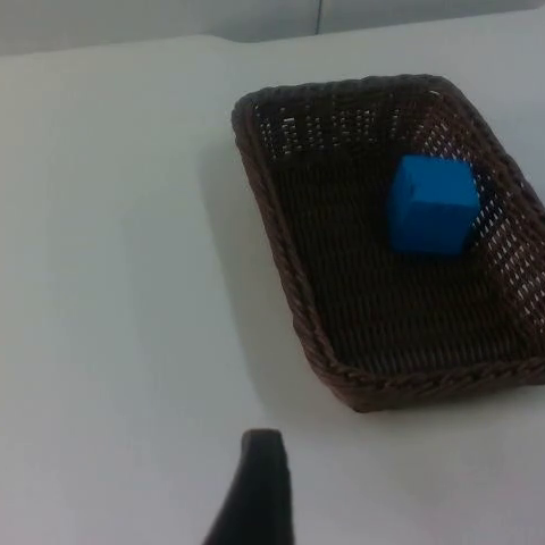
Question: A vertical line starts at the photo's centre and slides sideways. To reach a side edge without ever crossing the small blue block at [434, 207], which way should it slide, left or right?
Answer: left

Question: Pushing the small blue block at [434, 207] from its left side in the image, would it travel toward the edge or the middle of the photo?
Answer: the edge

